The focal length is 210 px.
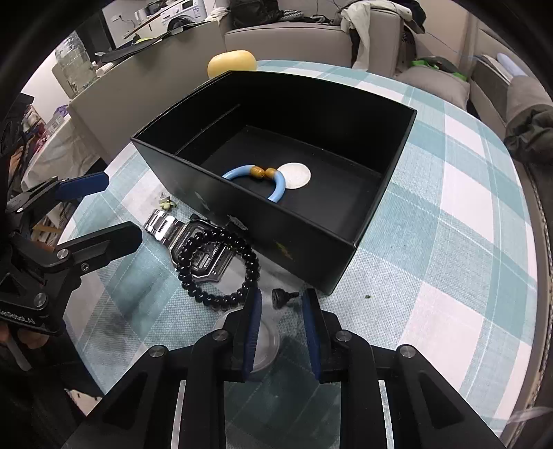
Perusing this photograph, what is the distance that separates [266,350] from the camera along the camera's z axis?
0.381 feet

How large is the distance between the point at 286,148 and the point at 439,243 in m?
0.159

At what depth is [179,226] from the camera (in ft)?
0.474

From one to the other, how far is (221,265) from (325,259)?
0.251 feet

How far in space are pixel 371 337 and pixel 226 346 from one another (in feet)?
0.296

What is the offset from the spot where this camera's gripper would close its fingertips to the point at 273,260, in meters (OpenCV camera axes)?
(-0.007, -0.023, 0.009)

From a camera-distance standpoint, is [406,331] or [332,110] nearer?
[406,331]

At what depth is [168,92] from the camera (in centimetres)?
30.5

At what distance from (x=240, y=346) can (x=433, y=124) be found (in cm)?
32.7

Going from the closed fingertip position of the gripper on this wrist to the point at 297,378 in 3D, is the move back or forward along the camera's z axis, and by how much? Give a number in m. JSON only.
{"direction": "back", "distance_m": 0.022}

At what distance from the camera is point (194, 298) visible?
13.5 cm

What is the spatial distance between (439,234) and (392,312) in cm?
7.8

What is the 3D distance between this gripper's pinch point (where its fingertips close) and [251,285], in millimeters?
22

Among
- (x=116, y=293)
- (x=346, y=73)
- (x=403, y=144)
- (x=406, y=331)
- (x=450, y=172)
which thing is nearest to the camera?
(x=403, y=144)

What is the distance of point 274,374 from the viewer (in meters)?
0.109

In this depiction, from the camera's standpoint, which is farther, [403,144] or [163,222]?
[163,222]

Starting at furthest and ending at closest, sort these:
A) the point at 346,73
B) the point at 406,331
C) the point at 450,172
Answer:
the point at 346,73
the point at 450,172
the point at 406,331

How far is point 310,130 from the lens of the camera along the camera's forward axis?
17.4 centimetres

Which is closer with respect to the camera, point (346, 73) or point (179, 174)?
point (179, 174)

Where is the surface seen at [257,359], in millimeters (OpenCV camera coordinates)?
(-15, 72, 114)

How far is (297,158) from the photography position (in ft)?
0.598

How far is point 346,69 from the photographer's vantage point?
0.971 ft

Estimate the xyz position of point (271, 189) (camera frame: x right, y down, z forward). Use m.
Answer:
(-0.009, -0.040, 0.167)

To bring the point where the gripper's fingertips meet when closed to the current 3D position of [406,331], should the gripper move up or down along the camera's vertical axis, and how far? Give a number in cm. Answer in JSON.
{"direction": "down", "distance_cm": 2.3}

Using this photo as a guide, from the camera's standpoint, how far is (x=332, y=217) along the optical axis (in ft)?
0.497

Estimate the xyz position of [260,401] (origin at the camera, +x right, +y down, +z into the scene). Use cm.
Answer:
(-1.4, 9.9, 10.2)

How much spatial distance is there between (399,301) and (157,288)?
17.5cm
